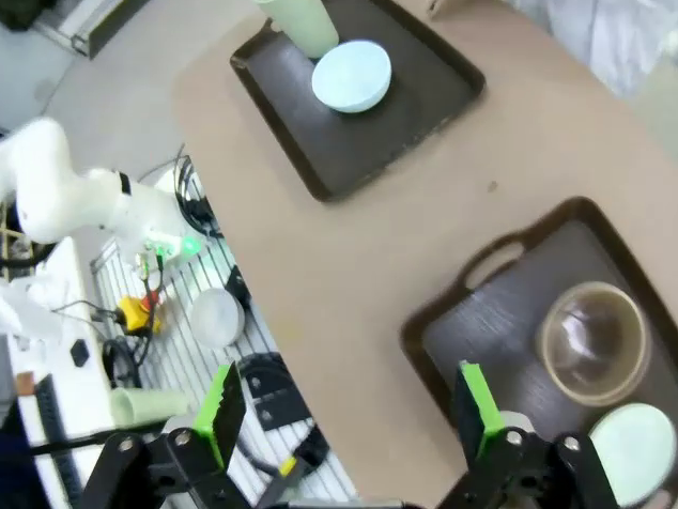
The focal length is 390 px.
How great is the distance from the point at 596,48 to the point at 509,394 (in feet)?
1.541

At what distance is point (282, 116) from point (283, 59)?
12.9 cm

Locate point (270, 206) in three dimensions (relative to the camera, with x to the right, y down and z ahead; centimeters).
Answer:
(-11.0, -7.6, 61.1)

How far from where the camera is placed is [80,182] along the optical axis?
63.4 centimetres

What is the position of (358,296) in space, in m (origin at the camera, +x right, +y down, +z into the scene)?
(0.026, 0.056, 0.512)

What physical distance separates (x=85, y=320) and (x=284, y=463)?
2.423 ft

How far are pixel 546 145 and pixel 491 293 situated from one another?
19.5 centimetres

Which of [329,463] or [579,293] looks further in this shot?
[329,463]

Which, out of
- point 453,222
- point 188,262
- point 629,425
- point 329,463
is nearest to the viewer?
point 629,425

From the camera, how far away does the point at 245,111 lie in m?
0.682

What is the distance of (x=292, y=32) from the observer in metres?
0.587

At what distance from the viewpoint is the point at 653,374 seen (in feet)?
1.031

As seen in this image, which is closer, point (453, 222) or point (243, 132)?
point (453, 222)

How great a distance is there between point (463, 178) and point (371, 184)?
12.6 centimetres

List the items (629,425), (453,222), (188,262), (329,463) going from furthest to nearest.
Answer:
(188,262)
(329,463)
(453,222)
(629,425)

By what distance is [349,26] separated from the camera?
0.600 meters

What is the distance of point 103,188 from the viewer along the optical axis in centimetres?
68.6

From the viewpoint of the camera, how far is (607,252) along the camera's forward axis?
0.368 m

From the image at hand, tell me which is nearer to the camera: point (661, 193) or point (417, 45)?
point (661, 193)

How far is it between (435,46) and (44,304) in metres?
1.337

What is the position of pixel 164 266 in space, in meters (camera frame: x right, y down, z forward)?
(-0.436, 0.029, 0.908)

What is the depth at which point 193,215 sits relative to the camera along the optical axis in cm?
85.2

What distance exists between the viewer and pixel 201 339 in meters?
0.821
